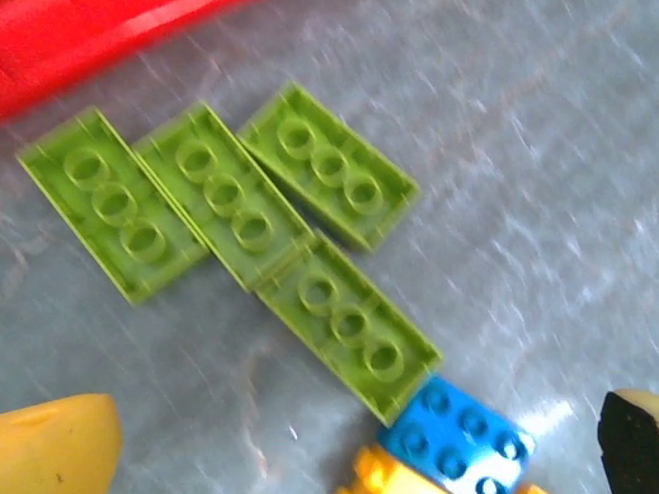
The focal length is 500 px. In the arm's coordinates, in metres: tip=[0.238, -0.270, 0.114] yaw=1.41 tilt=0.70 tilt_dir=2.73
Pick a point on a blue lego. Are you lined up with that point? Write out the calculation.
Blue lego: pixel (459, 442)
Going straight down, the gripper lands at: (303, 383)
Error right in the image ≈ 0.054 m
Error up in the image ≈ -0.020 m
Image right, in the arm's axes = (cos(yaw), sin(yaw)) = (cos(1.41), sin(1.41)) = (0.160, 0.987)
Image up, in the arm's axes = (-sin(yaw), cos(yaw)) = (-0.987, 0.160)
Move = error right × image right + error up × image up = 0.054 × (0.160, 0.987) + (-0.020) × (-0.987, 0.160) = (0.028, 0.050) m
Goal = tip + move = (0.238, -0.270) + (0.028, 0.050) = (0.266, -0.220) m
Length of the move = √(0.028² + 0.050²) = 0.057 m
Lined up (within 0.02 m)? 0.057 ≥ 0.02, so no
